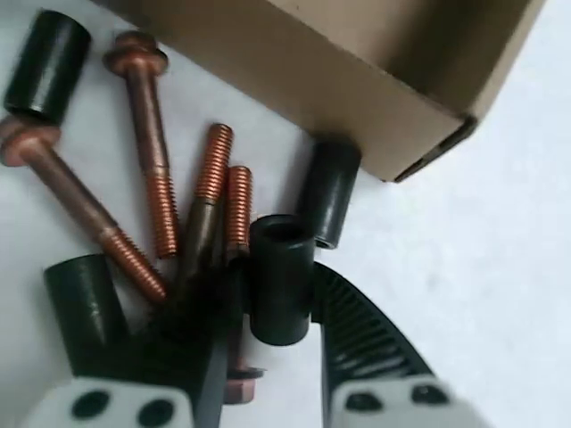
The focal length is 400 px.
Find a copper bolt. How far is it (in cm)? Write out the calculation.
Position in the image: (136, 58)
Edge pixels: (127, 31), (176, 209)
Size in the image = √((176 - 127)² + (209 - 31)²) = 185 px
Real size ≈ 6.2 cm
Depth = focal length × real size / size in the image = 400 × 6.2 / 185 = 13.4 cm
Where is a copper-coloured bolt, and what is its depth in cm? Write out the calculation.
Position in the image: (202, 216)
Edge pixels: (192, 275), (221, 124)
Size in the image = √((221 - 192)² + (275 - 124)²) = 154 px
Real size ≈ 5.3 cm
Depth = focal length × real size / size in the image = 400 × 5.3 / 154 = 13.8 cm
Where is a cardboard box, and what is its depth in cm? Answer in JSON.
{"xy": [417, 49], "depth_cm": 16.0}
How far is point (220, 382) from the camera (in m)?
0.094
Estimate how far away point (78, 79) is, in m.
0.140
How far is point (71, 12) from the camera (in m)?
0.146
